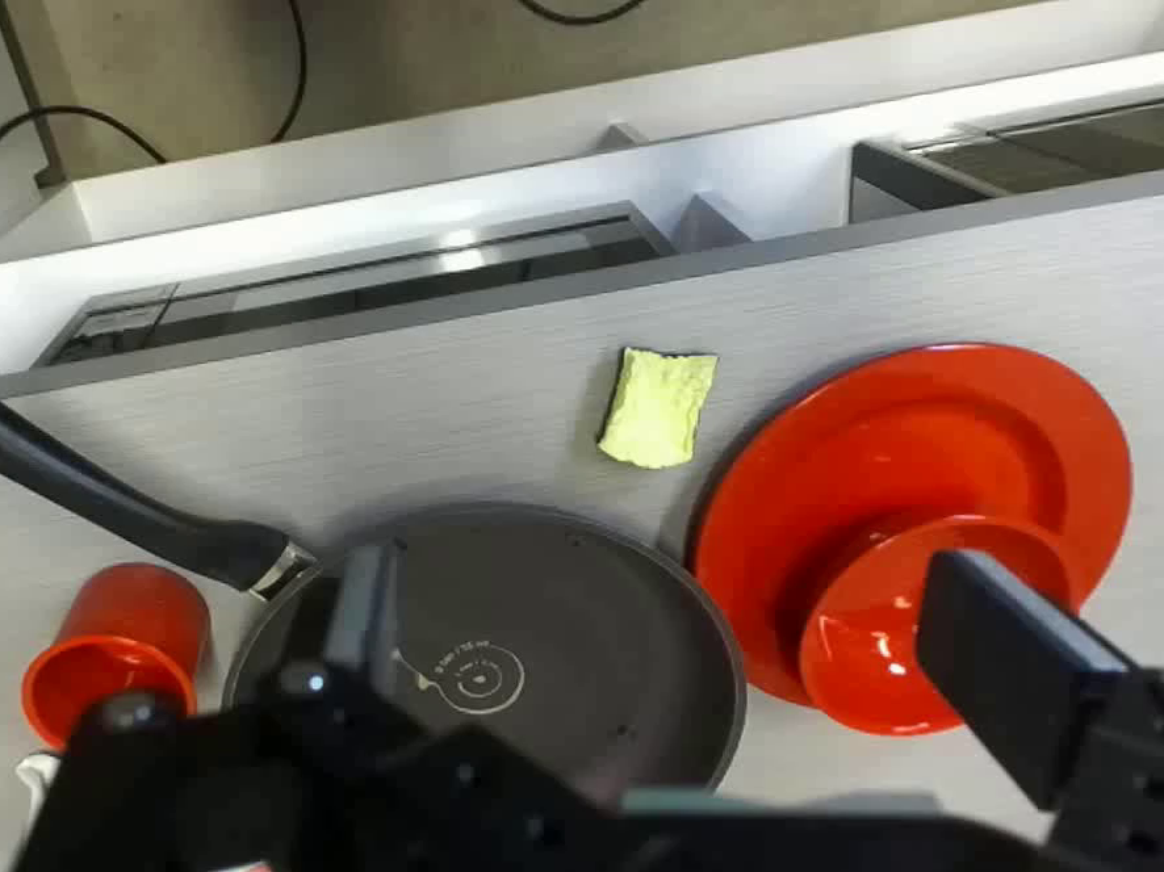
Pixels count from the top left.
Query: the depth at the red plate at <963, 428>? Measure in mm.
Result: Roughly 545 mm.
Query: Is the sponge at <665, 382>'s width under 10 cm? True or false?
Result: True.
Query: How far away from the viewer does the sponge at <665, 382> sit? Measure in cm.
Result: The camera is 52.2 cm from the sponge at <665, 382>.
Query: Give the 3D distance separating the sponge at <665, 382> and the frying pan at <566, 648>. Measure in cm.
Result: About 19.3 cm.
